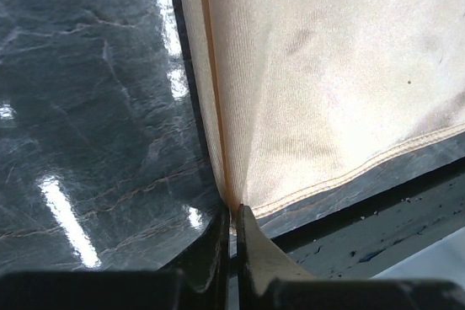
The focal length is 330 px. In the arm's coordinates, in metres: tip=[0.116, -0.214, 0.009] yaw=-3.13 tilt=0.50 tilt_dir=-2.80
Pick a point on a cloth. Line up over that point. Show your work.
Cloth: pixel (332, 72)
Where the gripper would land: (229, 207)
Gap right in the picture ~ 0.043 m
Gap up in the picture ~ 0.059 m
Picture right, in the arm's axes = (cos(yaw), sin(yaw)) = (cos(-3.13), sin(-3.13)) = (-1.000, -0.012)
Picture up, in the arm's axes = (-sin(yaw), cos(yaw)) = (0.012, -1.000)
Move = gap right * picture right + gap up * picture up = 0.043 * (-1.000, -0.012) + 0.059 * (0.012, -1.000) = (-0.042, -0.060) m
Target = tip + move = (0.116, -0.214) + (-0.042, -0.060) = (0.074, -0.274) m
Distance to move = sqrt((-0.042)**2 + (-0.060)**2) = 0.073 m
Lined up before the move (within 0.02 m)? 0.073 >= 0.02, so no
